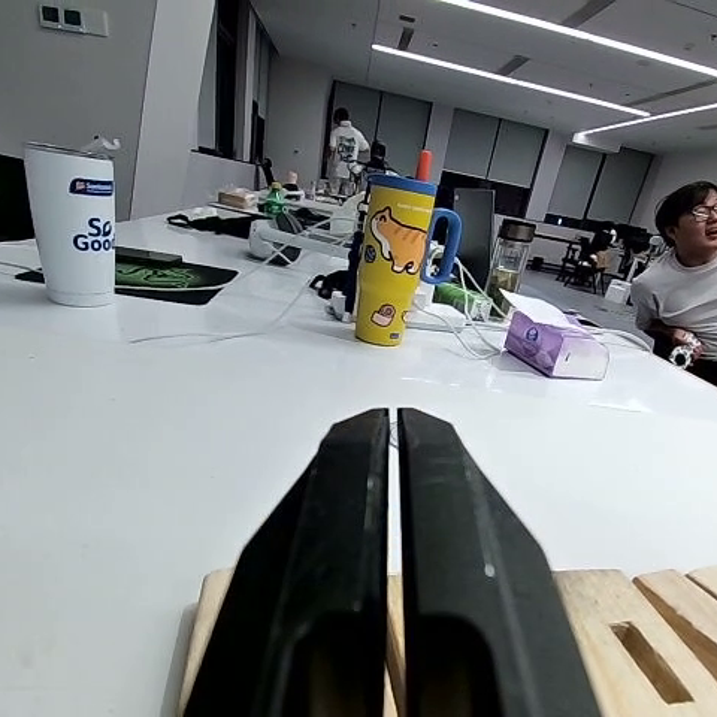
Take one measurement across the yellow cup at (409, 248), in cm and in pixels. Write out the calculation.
Physical size: about 20.1 cm
Opposite edges: (397, 344), (418, 181)
Apparent size = sqrt((418 - 397)^2 + (344 - 181)^2) = 164 px
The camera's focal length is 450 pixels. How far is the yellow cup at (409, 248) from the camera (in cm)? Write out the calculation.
Depth = focal length * physical size / apparent size = 450 * 20.1 / 164 = 55.2 cm
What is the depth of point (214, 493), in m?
0.268
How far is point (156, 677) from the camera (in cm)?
17.0
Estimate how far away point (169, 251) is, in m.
0.910
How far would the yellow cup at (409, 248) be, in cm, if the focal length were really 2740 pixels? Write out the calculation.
Depth = focal length * physical size / apparent size = 2740 * 20.1 / 164 = 335.8 cm
